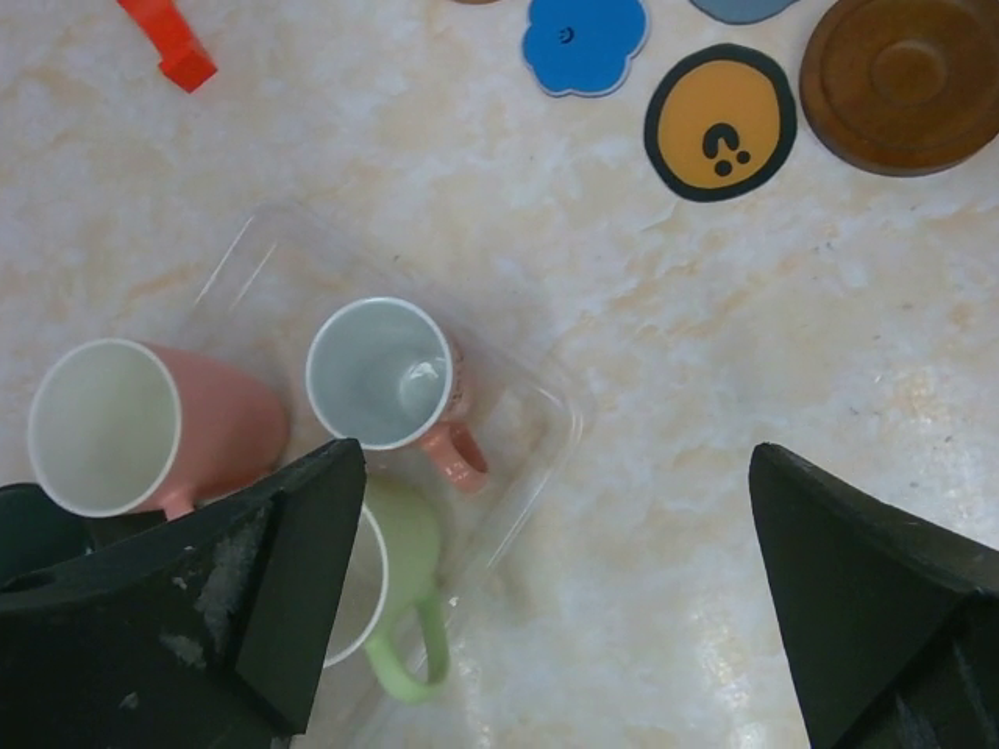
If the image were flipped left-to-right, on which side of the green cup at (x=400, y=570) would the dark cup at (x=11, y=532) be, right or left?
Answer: right
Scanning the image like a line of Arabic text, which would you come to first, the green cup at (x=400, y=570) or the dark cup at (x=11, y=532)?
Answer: the green cup
